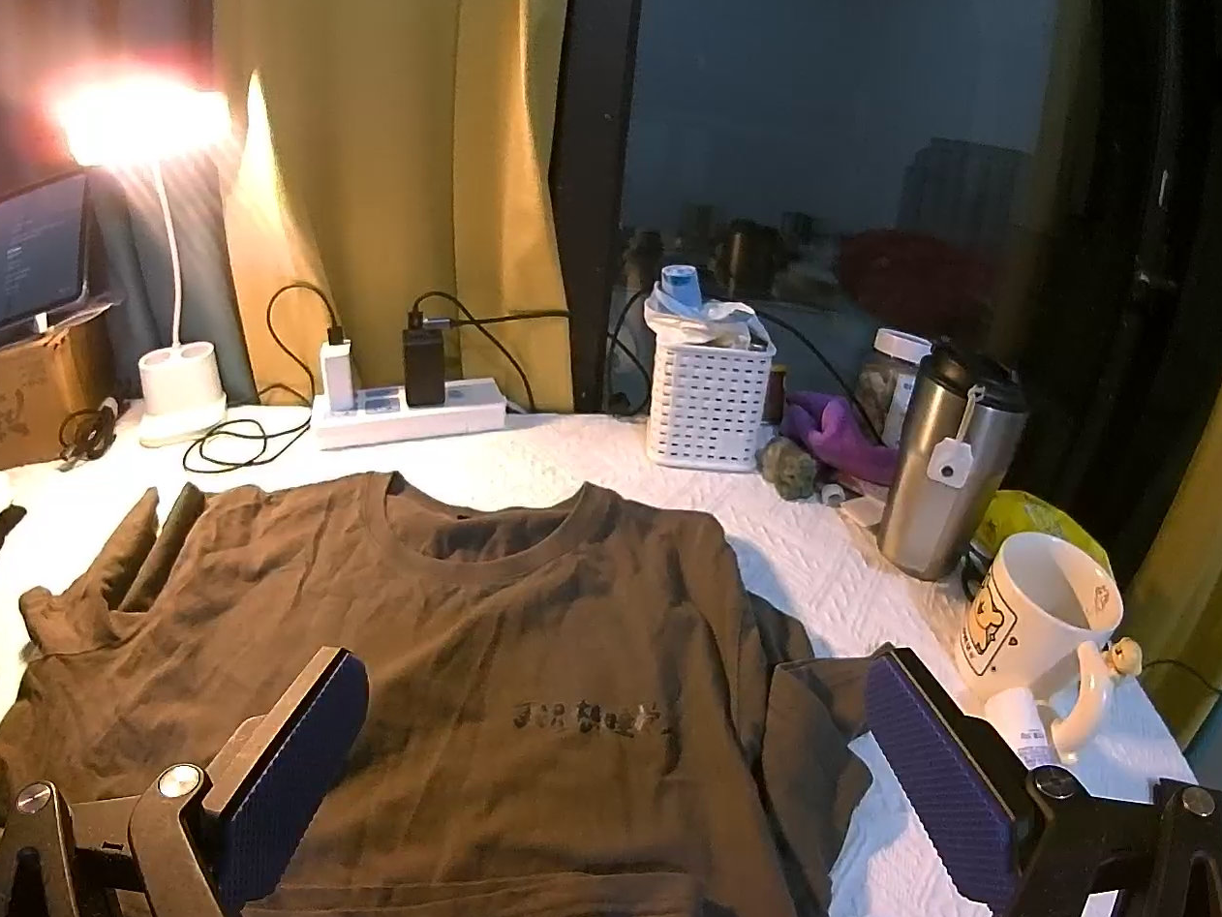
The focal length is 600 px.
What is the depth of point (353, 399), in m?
0.526
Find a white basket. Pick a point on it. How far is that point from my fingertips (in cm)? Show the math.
Where the fingertips would meet: at (622, 650), depth ≈ 12.9 cm
White basket: at (710, 395), depth ≈ 49.1 cm
Forward = object depth - fingertip depth = 49.1 - 12.9 = 36.2 cm
Right of the fingertips ≈ 7.6 cm
Down from the fingertips ≈ -11.1 cm
Distance = √(forward² + right² + down²) = √(36.2² + 7.6² + (-11.1)²) = 38.6 cm
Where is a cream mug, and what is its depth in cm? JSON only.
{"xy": [1038, 626], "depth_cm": 26.9}
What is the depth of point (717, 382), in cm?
48.3
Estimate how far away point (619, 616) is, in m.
0.360
